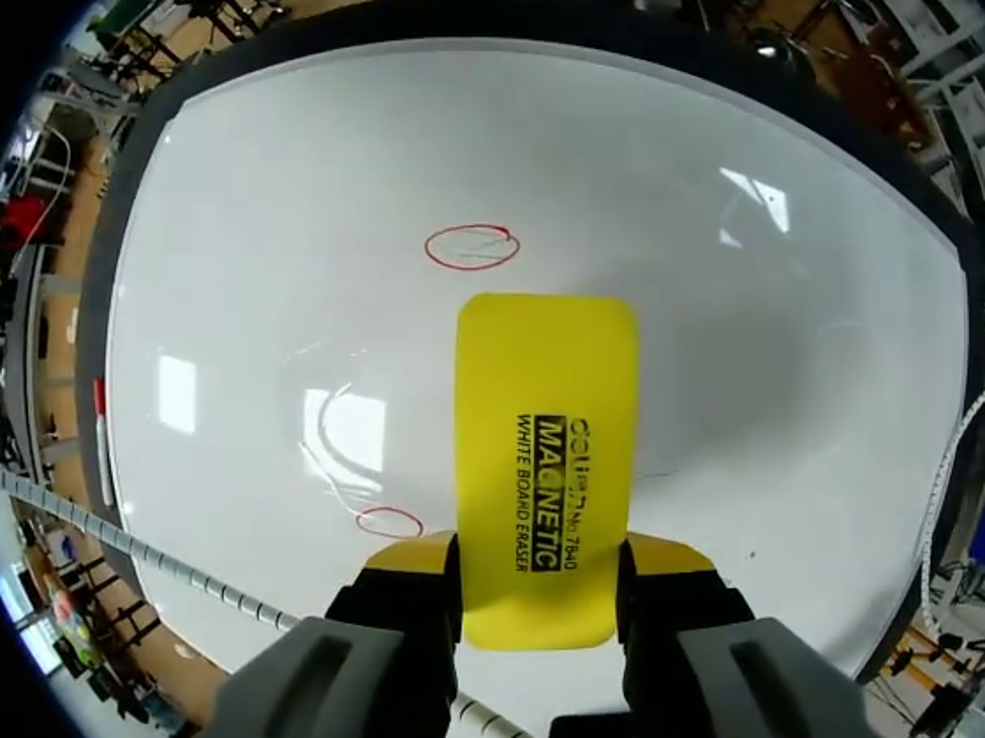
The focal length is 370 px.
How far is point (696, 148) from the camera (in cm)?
17.8
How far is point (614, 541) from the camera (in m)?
0.088
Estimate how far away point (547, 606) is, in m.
0.086
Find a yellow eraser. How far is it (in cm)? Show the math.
Position in the image: (548, 369)
Opposite edges: (457, 472), (631, 472)
Apparent span = 631 - 457 = 174 px
Actual span: about 4.3 cm
Depth = focal length * actual span / apparent span = 370 * 4.3 / 174 = 9.1 cm
